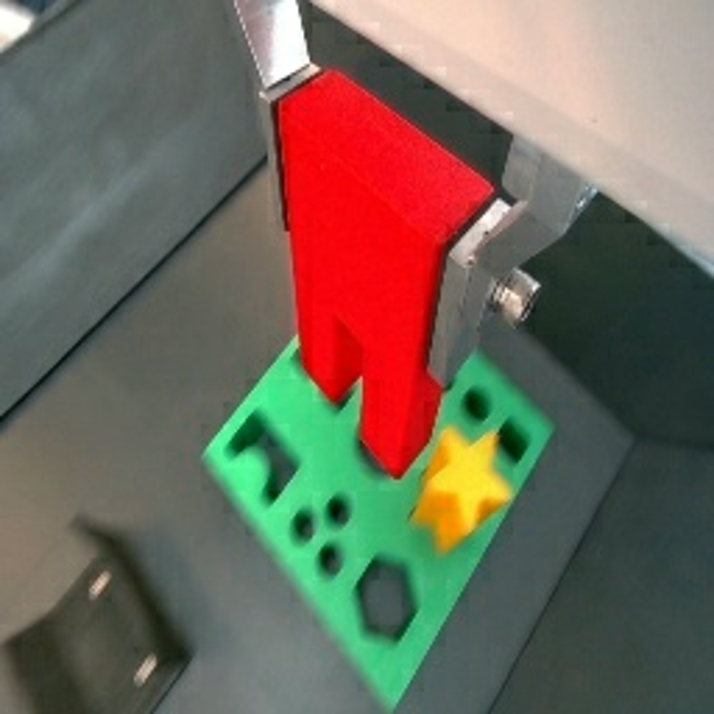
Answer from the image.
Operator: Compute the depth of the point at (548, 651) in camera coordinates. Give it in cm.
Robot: about 37.0 centimetres
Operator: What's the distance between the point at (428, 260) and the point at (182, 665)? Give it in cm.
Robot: about 38.5 centimetres
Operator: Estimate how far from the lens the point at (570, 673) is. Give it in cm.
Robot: about 34.9 centimetres
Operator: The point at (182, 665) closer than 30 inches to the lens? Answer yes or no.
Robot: yes
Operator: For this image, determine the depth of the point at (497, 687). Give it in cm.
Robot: about 37.8 centimetres
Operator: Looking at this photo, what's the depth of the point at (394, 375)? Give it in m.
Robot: about 0.153 metres
